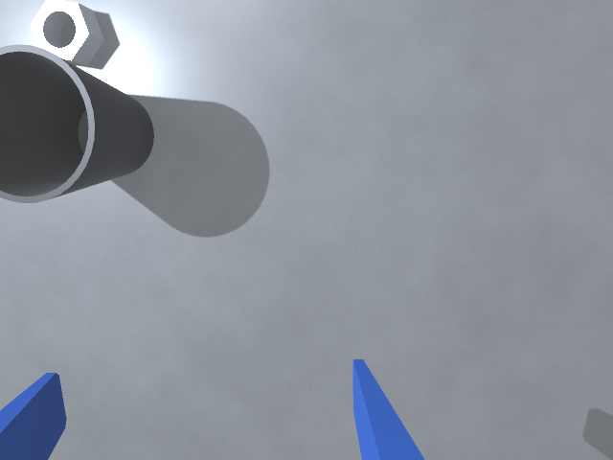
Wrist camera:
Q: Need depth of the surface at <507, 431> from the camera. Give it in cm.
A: 32 centimeters
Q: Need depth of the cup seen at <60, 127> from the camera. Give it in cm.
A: 32 centimeters
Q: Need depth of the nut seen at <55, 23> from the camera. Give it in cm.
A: 33 centimeters
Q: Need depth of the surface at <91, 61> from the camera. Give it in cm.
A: 33 centimeters
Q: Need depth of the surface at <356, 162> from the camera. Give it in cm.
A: 32 centimeters
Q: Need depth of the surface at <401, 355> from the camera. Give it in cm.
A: 32 centimeters
